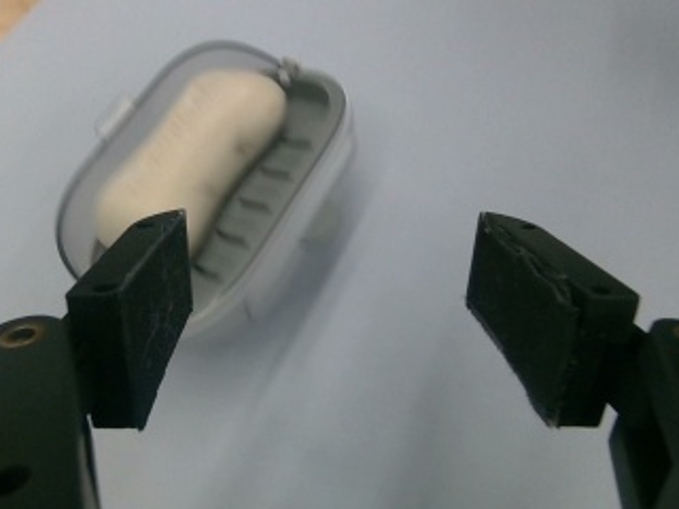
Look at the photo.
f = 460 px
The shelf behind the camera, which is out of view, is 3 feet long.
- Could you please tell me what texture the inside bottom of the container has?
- Raised parallel ridges
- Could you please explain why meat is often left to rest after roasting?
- Resting helps the meat hold on to its juices when it is carved.
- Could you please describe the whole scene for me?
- A pale, rounded bar that looks like soap rests in an open grey and white container on a plain, light-coloured surface. Two black gripper jaws reach in from the left and right, with empty space between them. The picture is slightly blurry.
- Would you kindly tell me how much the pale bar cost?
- I'm sorry, but the photo can't tell me its price.
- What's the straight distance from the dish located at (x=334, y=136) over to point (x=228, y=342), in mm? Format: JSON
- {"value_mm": 102}
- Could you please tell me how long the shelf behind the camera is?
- 3 feet
